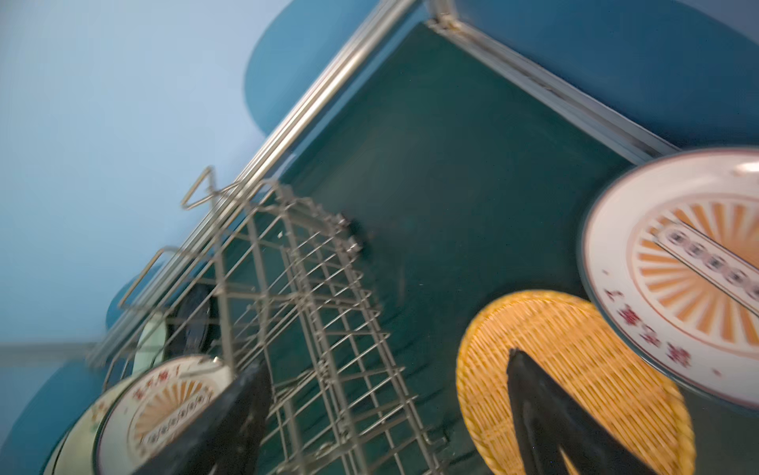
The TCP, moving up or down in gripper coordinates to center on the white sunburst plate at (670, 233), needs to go 1.4 inches down.
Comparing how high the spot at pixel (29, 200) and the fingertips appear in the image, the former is higher.
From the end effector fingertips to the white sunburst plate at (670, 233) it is 12.0 inches.
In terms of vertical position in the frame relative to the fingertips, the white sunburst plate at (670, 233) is further up.
